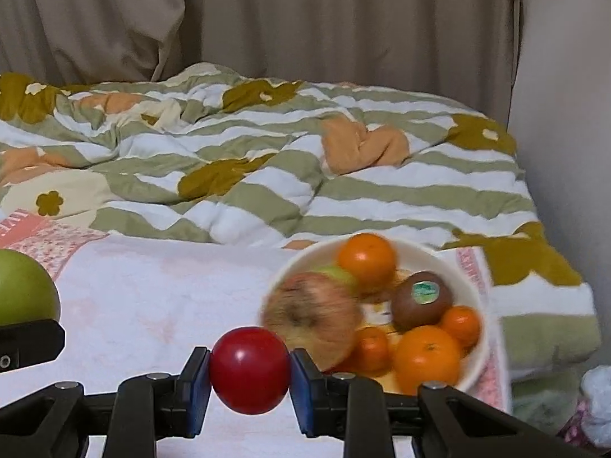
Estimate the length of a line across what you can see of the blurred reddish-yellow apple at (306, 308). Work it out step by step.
Physical size ≈ 6.9 cm
Endpoints: (274, 287), (355, 340)
Apparent size = √((355 − 274)² + (340 − 287)²) = 97 px
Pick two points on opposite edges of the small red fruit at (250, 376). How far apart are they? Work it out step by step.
Physical size ≈ 2.9 cm
Endpoints: (250, 327), (250, 414)
Apparent size = 414 − 327 = 87 px
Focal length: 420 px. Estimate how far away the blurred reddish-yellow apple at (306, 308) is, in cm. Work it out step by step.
Distance = focal length × physical size ÷ apparent size = 420 × 6.9 ÷ 97 = 29.9 cm
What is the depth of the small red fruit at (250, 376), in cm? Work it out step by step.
Distance = focal length × physical size ÷ apparent size = 420 × 2.9 ÷ 87 = 14.0 cm
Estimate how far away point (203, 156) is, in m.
0.995
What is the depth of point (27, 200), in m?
0.867
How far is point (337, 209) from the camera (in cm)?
81.8
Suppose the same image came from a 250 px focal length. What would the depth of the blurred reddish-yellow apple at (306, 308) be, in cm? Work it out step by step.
Distance = focal length × physical size ÷ apparent size = 250 × 6.9 ÷ 97 = 17.8 cm
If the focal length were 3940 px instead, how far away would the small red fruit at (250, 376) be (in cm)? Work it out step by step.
Distance = focal length × physical size ÷ apparent size = 3940 × 2.9 ÷ 87 = 131.3 cm
